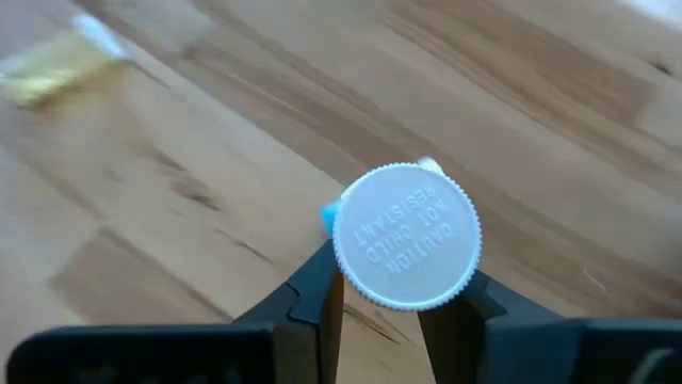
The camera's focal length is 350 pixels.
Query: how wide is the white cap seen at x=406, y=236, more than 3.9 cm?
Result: No
